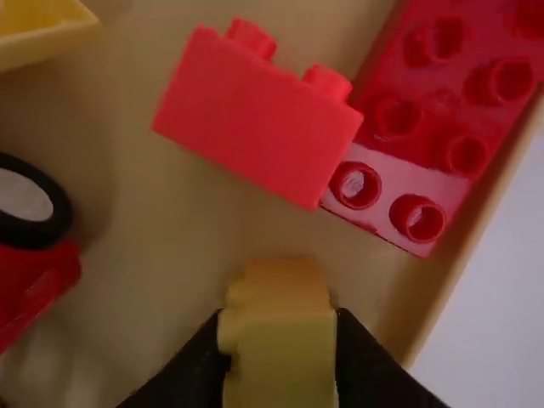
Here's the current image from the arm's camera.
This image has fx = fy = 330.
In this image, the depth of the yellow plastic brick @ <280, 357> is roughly 66 mm.
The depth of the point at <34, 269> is 72 mm.
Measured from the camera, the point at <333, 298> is 96 mm away.
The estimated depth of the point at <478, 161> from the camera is 72 mm.
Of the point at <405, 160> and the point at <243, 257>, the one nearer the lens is the point at <405, 160>.
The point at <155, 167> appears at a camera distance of 87 mm.
